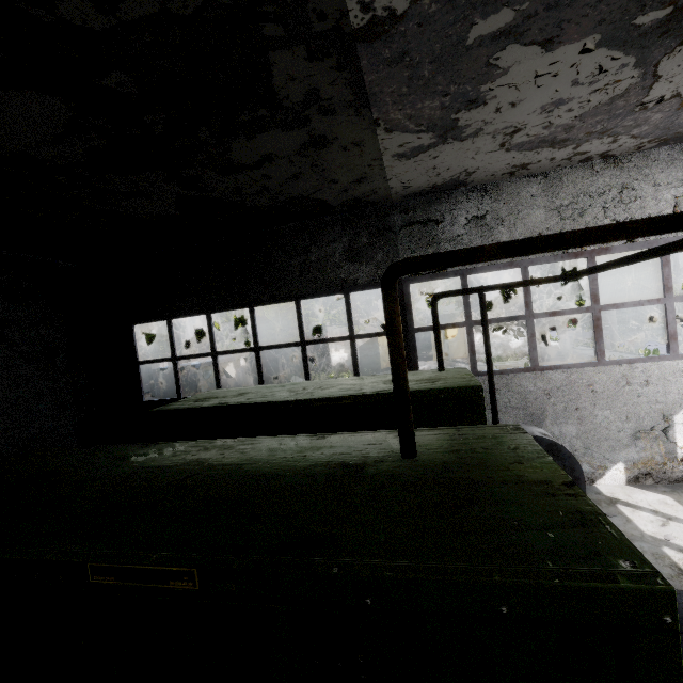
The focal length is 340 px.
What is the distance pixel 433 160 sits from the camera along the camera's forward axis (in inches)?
244

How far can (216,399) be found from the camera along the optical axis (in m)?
6.81

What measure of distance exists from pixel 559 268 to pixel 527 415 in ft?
27.5

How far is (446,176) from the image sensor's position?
22.9 feet

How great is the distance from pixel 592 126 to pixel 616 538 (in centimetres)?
677

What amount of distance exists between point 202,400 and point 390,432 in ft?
15.8

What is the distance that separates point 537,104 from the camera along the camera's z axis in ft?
15.9

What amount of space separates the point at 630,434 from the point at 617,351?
74.7 ft

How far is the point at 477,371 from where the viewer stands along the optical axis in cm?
793

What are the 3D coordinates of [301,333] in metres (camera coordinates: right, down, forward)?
(-1.04, -0.21, 8.84)

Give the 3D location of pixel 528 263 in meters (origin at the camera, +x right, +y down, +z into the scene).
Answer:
(4.14, -1.73, 7.55)

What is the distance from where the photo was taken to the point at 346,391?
596 centimetres

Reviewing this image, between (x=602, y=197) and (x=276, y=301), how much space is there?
7.61 metres

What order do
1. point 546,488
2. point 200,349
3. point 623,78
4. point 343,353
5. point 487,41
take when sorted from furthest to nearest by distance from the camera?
point 343,353 → point 200,349 → point 623,78 → point 487,41 → point 546,488

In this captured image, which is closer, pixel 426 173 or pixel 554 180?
pixel 426 173

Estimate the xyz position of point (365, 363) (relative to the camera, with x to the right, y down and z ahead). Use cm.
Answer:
(222, 202, 3153)

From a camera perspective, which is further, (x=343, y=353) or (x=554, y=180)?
(x=343, y=353)

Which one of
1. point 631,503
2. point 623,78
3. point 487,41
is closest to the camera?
point 487,41

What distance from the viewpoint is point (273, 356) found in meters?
23.1

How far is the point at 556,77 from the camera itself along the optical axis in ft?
14.2

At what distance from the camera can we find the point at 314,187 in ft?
22.0

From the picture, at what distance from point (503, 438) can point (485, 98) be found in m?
4.45

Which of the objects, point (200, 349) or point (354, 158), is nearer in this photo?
point (354, 158)
